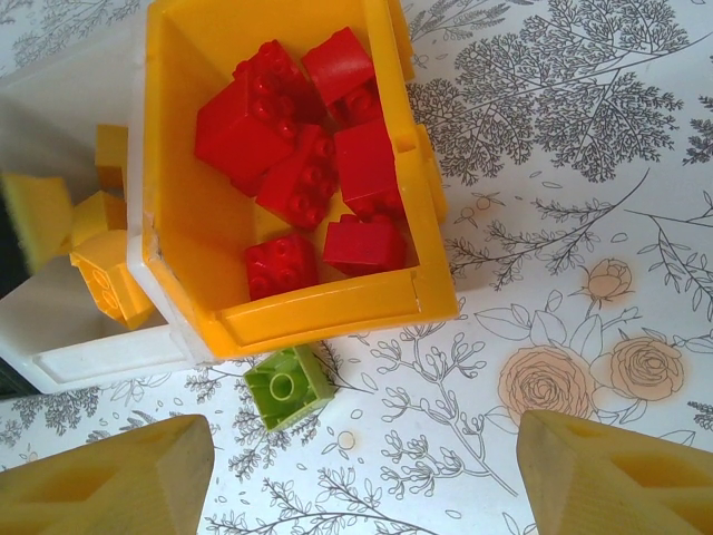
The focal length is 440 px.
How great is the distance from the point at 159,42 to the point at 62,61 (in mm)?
70

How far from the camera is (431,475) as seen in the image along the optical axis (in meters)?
0.199

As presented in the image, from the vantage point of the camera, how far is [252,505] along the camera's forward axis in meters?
0.225

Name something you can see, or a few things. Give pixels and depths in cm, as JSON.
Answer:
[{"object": "yellow bin", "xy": [323, 318], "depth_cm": 19.5}]

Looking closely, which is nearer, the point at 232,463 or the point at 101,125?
the point at 232,463

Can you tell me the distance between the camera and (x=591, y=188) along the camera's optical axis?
0.671 feet

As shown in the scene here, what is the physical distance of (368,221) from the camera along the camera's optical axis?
0.691 feet

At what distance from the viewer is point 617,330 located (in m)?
0.187

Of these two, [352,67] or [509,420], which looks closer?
[509,420]

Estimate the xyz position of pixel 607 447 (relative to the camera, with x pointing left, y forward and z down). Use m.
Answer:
(-0.041, 0.072, 0.030)

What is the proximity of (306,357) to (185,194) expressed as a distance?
0.321 ft

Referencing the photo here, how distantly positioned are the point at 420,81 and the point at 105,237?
200 mm

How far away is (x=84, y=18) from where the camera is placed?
14.83 inches

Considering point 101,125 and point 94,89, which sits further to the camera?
point 101,125

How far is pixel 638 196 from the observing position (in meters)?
0.197

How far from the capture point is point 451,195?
0.745ft

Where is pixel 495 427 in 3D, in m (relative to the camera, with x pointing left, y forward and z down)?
(-0.061, 0.195, 0.072)
